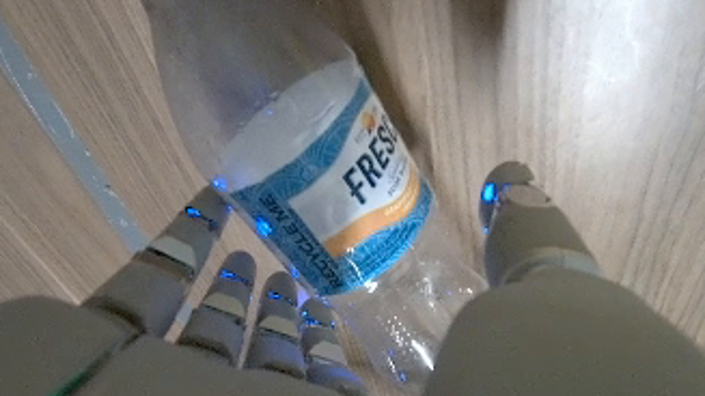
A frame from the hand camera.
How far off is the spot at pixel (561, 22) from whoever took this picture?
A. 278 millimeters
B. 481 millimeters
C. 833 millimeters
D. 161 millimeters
D
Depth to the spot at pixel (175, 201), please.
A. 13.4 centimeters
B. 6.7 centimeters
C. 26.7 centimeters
C
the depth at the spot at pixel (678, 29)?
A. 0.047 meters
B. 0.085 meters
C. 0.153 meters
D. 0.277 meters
C
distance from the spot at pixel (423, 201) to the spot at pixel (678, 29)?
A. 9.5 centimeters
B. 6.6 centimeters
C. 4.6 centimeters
A
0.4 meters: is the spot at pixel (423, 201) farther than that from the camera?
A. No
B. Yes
A
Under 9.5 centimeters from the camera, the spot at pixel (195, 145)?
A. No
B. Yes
A
